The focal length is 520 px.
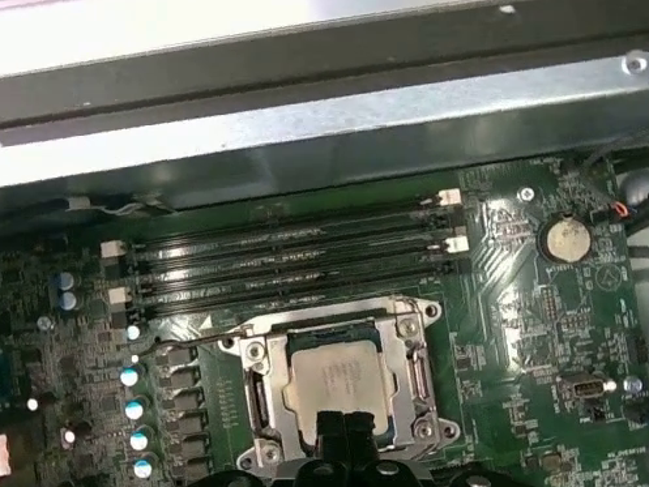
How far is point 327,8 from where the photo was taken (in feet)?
0.874

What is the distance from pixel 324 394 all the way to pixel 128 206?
11.7cm

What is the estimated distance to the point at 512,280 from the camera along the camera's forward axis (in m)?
0.241

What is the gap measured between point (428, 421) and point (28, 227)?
193mm

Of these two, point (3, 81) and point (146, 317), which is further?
point (146, 317)

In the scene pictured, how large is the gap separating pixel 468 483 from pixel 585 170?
18.1cm

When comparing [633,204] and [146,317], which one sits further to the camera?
[633,204]

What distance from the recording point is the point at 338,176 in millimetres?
216

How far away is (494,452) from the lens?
240mm

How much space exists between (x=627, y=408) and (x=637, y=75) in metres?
0.201

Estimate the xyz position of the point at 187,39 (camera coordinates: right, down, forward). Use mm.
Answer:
(-71, -106, 264)

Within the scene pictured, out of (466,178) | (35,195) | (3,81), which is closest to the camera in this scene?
(3,81)

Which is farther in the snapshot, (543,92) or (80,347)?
(80,347)

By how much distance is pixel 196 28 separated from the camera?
10.41 inches

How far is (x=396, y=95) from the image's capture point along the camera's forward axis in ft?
0.297

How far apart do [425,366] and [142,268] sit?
134 mm

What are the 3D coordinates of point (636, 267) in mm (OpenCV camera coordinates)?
(154, 12, 258)

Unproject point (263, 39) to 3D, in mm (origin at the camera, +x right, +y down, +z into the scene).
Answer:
(-11, -35, 88)

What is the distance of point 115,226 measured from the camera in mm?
235

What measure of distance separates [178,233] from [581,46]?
0.607ft

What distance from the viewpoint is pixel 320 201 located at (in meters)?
0.238

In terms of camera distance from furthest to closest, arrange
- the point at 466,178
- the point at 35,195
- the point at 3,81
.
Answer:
the point at 466,178, the point at 35,195, the point at 3,81

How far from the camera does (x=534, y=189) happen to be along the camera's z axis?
242 mm
